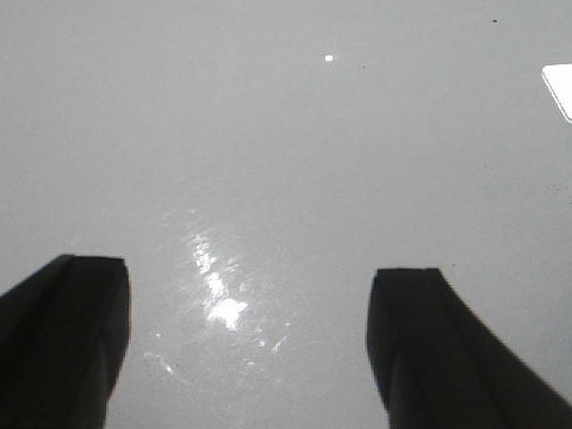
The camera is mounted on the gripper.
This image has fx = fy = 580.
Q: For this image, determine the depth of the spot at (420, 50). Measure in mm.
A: ~605 mm
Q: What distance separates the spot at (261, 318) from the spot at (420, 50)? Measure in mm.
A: ~345 mm
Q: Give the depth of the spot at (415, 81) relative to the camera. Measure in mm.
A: ~574 mm
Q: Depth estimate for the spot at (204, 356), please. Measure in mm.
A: ~401 mm
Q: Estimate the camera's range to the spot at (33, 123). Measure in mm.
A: ~546 mm
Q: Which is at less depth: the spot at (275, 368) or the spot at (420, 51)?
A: The spot at (275, 368)
